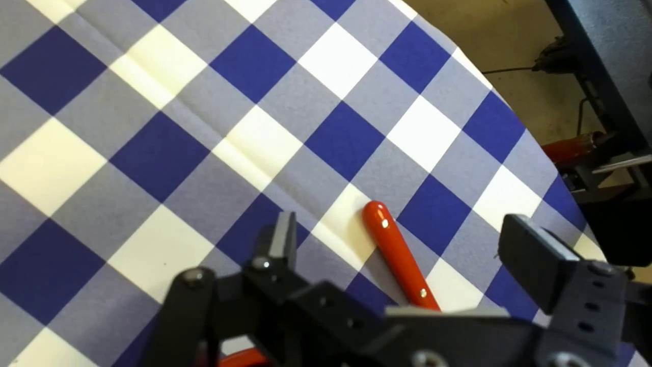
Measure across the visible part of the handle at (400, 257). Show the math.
Actual span ≈ 1.7 cm
Edge pixels: (388, 265), (410, 252)
Apparent span = sqrt((410 - 388)^2 + (265 - 252)^2) = 26 px
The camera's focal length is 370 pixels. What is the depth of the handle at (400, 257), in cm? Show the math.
Distance = focal length * actual span / apparent span = 370 * 1.7 / 26 = 24.2 cm
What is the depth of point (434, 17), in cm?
123.0
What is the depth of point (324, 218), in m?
0.25
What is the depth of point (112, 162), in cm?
22.6
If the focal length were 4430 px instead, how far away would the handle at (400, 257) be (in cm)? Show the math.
Distance = focal length * actual span / apparent span = 4430 * 1.7 / 26 = 289.7 cm
